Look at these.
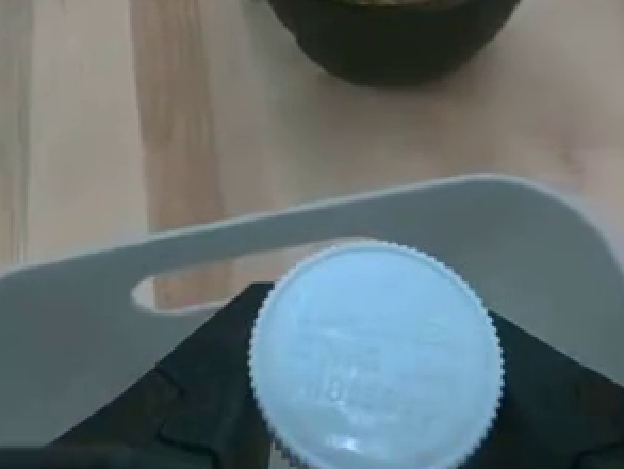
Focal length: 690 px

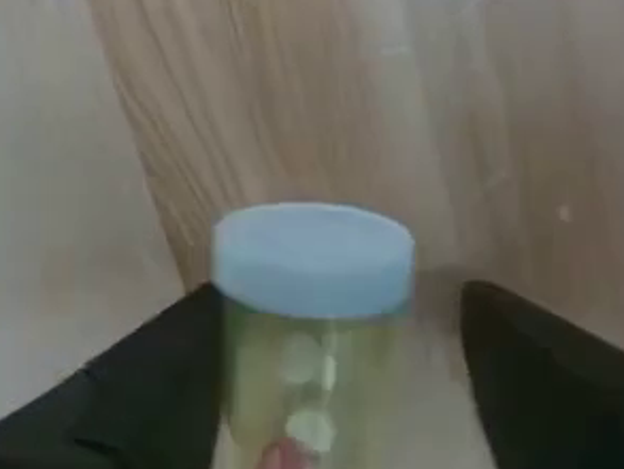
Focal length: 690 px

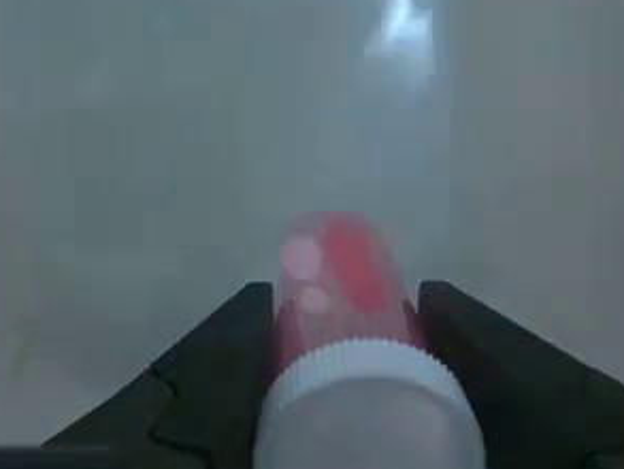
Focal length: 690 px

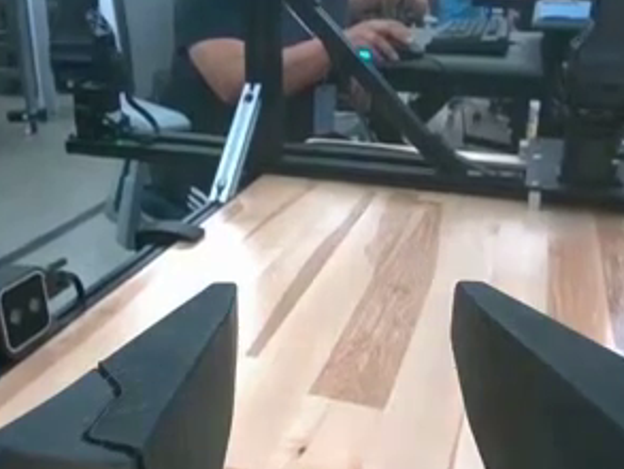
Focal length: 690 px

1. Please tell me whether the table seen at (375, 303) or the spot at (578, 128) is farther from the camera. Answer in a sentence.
As for the table seen at (375, 303) and the spot at (578, 128), the farther away is the spot at (578, 128).
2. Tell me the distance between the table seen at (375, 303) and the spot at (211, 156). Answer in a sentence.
The spot at (211, 156) lies at a distance from the table seen at (375, 303) of about 375 mm.
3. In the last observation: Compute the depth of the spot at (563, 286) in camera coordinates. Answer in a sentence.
The distance from the camera to the spot at (563, 286) is 553 mm.
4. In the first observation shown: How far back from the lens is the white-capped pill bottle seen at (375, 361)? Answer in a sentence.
The white-capped pill bottle seen at (375, 361) sits 73 mm from the camera.
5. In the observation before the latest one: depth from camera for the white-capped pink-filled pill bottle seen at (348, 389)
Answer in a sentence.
The white-capped pink-filled pill bottle seen at (348, 389) has a depth from the camera of 72 mm.
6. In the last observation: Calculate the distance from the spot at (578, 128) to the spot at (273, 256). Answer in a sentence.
The real-world distance between the spot at (578, 128) and the spot at (273, 256) is approximately 342 mm.
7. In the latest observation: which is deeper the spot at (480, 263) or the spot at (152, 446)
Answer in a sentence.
Of the two, the spot at (480, 263) and the spot at (152, 446), the farther is the spot at (480, 263).
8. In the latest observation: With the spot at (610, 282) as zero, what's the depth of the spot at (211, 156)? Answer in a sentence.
The front-to-back separation from the spot at (610, 282) back to the spot at (211, 156) is 259 mm.
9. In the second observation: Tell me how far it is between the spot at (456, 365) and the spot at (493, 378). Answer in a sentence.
The spot at (493, 378) lies at a distance from the spot at (456, 365) of about 16 mm.
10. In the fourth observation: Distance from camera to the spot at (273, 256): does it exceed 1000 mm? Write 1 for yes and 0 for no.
0
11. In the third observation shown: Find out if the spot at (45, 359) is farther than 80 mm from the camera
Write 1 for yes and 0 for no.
1
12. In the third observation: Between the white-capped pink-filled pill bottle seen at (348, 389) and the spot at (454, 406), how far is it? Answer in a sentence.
The white-capped pink-filled pill bottle seen at (348, 389) lies at a distance from the spot at (454, 406) of about 11 mm.
